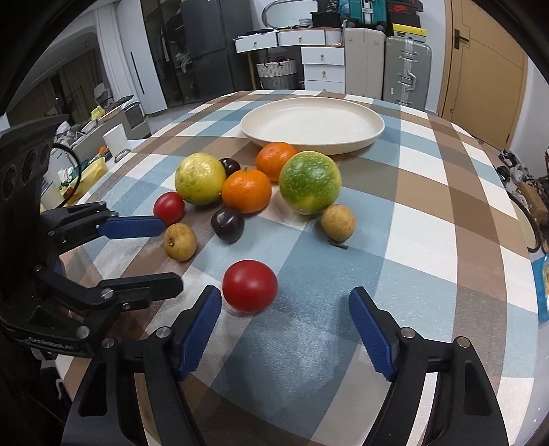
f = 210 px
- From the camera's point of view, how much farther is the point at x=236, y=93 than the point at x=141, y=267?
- My estimate is 366 millimetres.
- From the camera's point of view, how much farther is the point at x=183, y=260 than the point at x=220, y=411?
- My estimate is 64 millimetres.
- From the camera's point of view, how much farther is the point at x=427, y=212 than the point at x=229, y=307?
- My estimate is 34 millimetres.
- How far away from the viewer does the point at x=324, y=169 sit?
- Approximately 145 millimetres.
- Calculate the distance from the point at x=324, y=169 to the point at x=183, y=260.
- Estimated: 130 millimetres.
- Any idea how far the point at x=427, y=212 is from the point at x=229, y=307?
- Close to 194 millimetres.
